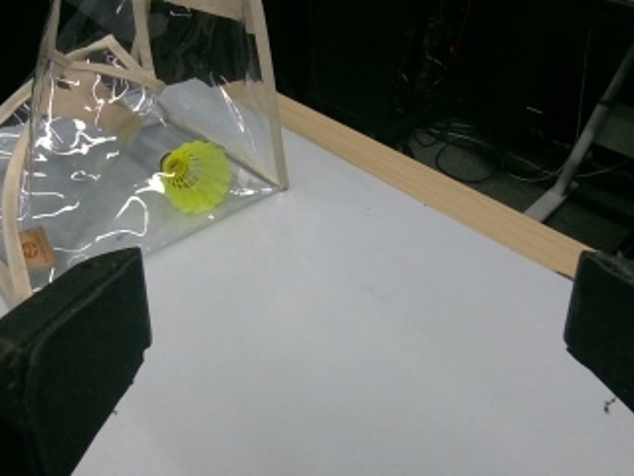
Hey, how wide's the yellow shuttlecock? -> 6.7 centimeters
